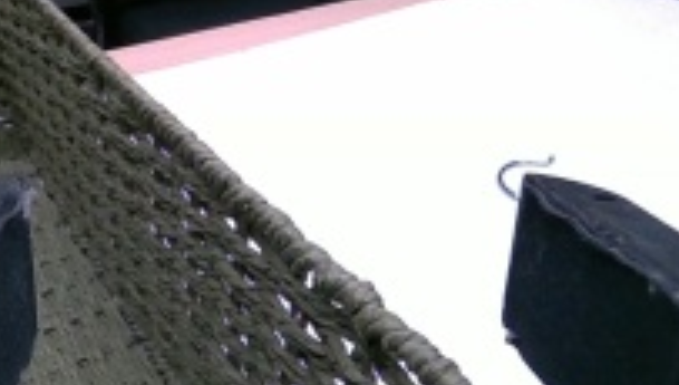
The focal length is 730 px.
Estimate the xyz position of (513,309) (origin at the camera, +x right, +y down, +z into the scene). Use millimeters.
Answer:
(25, 18, 114)

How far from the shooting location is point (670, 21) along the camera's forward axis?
25.98 inches

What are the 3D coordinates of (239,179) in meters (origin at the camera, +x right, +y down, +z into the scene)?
(-0.027, -0.004, 0.192)

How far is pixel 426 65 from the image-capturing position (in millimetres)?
554

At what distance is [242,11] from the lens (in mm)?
1277

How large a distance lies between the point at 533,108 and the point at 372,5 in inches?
8.66

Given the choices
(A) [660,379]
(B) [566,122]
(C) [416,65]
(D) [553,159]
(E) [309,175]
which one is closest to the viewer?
(A) [660,379]

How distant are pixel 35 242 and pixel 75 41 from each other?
11.8 cm

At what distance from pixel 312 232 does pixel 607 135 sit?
0.216 metres

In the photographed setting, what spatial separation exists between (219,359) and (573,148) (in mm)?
305

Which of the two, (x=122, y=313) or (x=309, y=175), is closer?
(x=122, y=313)

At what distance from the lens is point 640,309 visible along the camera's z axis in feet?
0.281

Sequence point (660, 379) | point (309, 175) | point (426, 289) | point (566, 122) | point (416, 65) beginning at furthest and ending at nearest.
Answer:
point (416, 65), point (566, 122), point (309, 175), point (426, 289), point (660, 379)

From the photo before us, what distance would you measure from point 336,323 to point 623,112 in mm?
403

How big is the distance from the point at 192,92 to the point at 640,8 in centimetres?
41.5

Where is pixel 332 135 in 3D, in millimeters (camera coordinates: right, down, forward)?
(-6, -35, 459)

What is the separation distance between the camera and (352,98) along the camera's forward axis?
0.502 m

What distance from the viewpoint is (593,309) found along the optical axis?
93 millimetres

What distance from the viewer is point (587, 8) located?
0.677 m

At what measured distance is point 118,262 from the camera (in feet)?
0.966

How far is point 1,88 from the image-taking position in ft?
1.366

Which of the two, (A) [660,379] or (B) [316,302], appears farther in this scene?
(B) [316,302]

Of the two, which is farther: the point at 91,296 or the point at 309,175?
the point at 309,175
